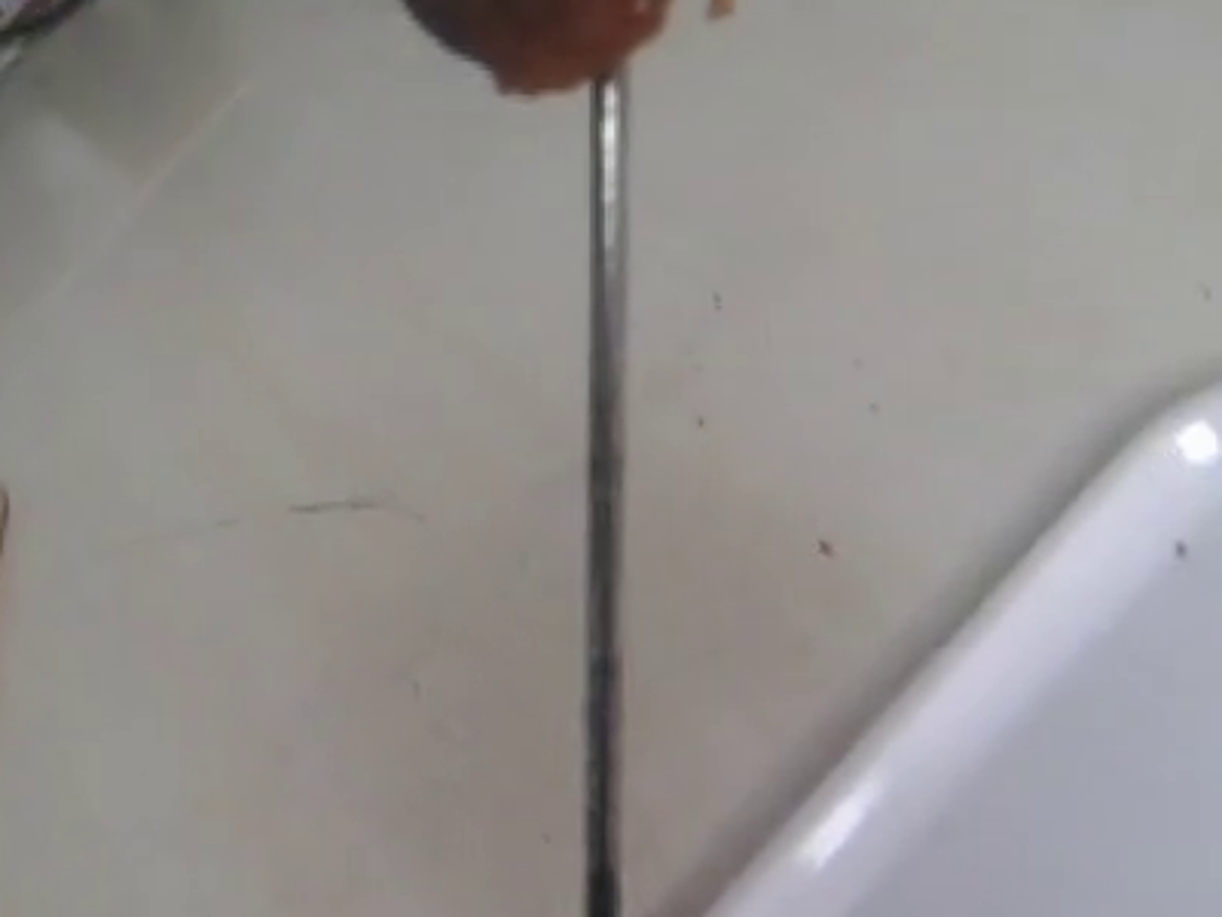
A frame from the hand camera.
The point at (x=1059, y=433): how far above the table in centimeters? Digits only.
0.0
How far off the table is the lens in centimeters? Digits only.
22.9
